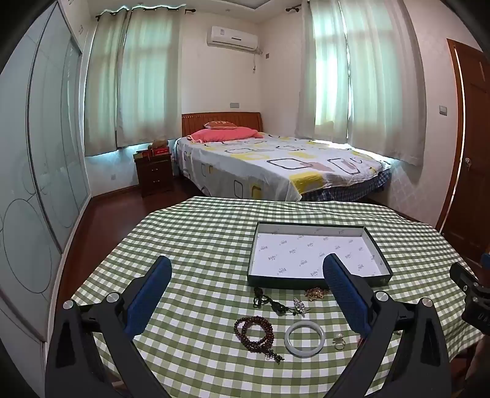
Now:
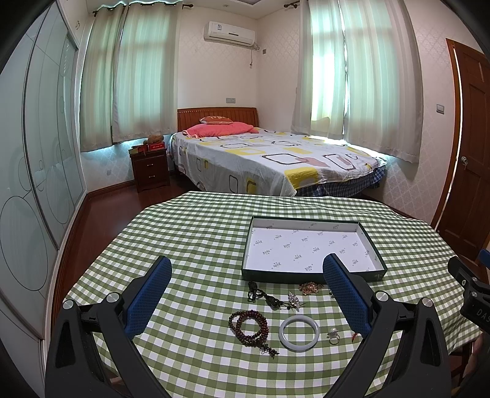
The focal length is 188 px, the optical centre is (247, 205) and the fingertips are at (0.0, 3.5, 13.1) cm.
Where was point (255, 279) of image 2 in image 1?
[261, 285]
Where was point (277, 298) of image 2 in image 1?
[282, 304]
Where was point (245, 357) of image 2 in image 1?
[250, 363]
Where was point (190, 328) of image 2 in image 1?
[194, 334]
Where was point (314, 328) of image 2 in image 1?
[319, 334]
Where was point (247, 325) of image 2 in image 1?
[253, 331]
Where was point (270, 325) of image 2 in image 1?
[276, 331]
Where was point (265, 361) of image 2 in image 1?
[271, 367]
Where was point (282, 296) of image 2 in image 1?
[288, 302]
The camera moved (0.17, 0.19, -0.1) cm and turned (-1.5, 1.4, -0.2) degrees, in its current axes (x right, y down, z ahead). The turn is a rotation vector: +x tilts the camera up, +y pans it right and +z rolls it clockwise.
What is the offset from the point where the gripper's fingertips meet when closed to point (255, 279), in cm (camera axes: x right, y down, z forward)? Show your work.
Match in image 1: (261, 285)
Lens distortion: small
Without the rotation = (261, 285) rotated by (1.5, -1.4, 0.2) degrees = (256, 279)
Disparity in x = 256 − 255 = 1 px, too small to triangulate
Depth by eye ≈ 36.2 cm
Right of the camera ≈ 1.6 cm
Down from the camera ≈ 15.3 cm
Offset = (right, down, depth) − fingertips = (1.6, 15.3, 36.2) − (0.0, 3.5, 13.1) = (1.6, 11.8, 23.1) cm
If I closed now, would that point be between the fingertips? no
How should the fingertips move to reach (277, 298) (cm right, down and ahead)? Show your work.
Match in image 1: (282, 304)
Lens distortion: too large to triangulate
Depth by eye ≈ 30.8 cm
Right of the camera ≈ 5.4 cm
Down from the camera ≈ 17.0 cm
Offset = (right, down, depth) − fingertips = (5.4, 17.0, 30.8) − (0.0, 3.5, 13.1) = (5.4, 13.5, 17.7) cm
If I closed now, would that point be between the fingertips? no
